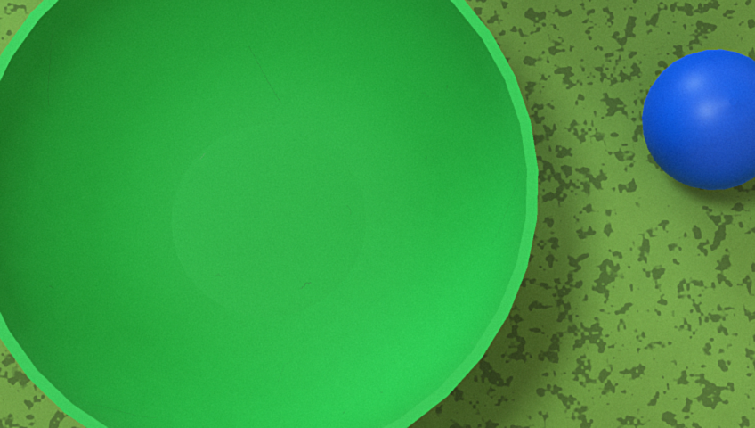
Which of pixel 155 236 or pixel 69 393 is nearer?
pixel 69 393

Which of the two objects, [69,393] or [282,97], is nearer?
[69,393]

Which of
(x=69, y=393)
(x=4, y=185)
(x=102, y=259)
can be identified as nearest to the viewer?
(x=69, y=393)

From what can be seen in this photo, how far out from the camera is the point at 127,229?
0.392 meters

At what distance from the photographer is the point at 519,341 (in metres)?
0.394

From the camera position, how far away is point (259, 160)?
400mm

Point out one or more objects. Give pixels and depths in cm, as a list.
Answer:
- bowl (258,208): 39.7 cm

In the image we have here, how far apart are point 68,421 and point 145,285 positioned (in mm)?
48

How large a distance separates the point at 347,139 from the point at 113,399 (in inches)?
4.37

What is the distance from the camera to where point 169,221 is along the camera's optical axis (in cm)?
39.6

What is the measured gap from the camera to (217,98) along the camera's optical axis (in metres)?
0.400

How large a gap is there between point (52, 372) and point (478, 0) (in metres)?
0.182

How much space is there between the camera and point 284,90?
1.316 feet

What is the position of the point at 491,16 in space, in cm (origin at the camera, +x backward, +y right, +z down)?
(-41.2, 3.8, -6.5)

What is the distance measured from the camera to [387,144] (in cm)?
39.7

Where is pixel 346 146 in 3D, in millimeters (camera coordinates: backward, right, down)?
(-400, -10, -21)

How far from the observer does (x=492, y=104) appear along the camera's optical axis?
1.176ft

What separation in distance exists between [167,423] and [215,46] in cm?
11.9
